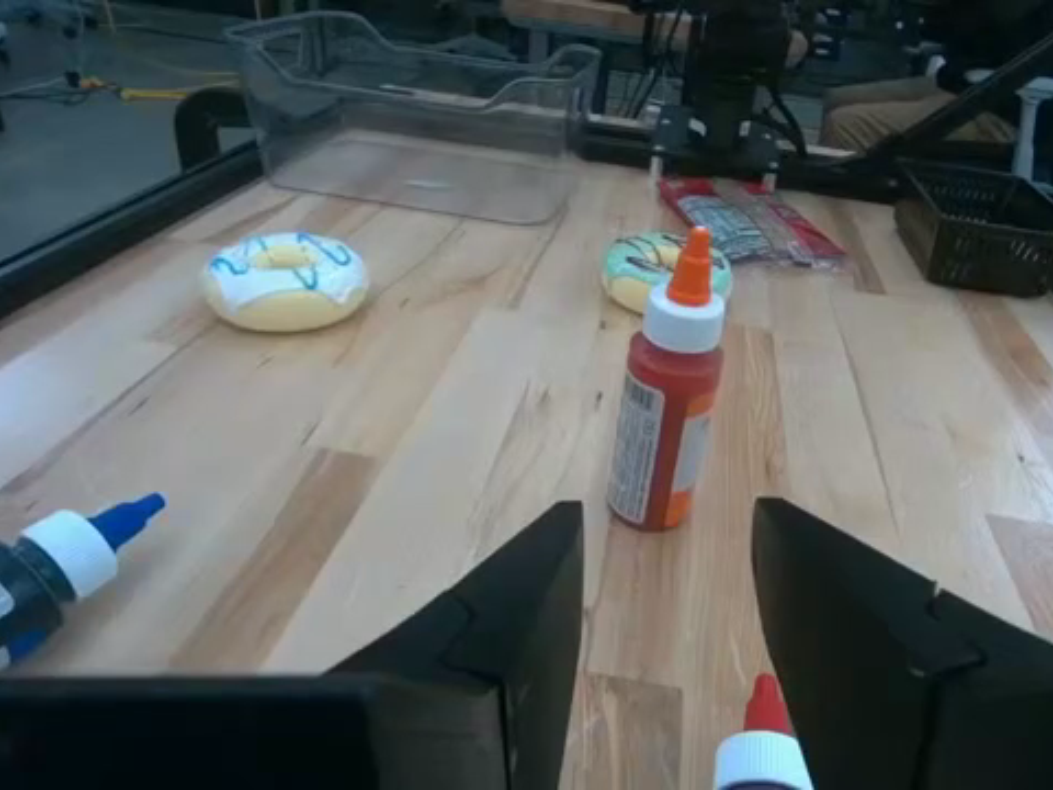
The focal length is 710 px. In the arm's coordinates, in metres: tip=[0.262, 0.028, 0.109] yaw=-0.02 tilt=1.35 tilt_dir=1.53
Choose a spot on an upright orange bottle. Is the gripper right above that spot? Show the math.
Upright orange bottle: pixel (667, 407)
Spot straight below the gripper: below the image
Offset right in the image ≈ 0.014 m
Offset up in the image ≈ 0.128 m
Image right, in the arm's axes = (cos(yaw), sin(yaw)) = (cos(-0.02), sin(-0.02)) = (1.000, -0.020)
Image up, in the arm's axes = (-sin(yaw), cos(yaw)) = (0.020, 1.000)
Move = offset right * image right + offset up * image up = 0.014 * (1.000, -0.020) + 0.128 * (0.020, 1.000) = (0.017, 0.128) m
New position = tip + move = (0.262, 0.028) + (0.017, 0.128) = (0.279, 0.156) m
Distance to move = sqrt(0.017^2 + 0.128^2) = 0.129 m
Lined up (within 0.02 m)? 0.129 >= 0.02, so no
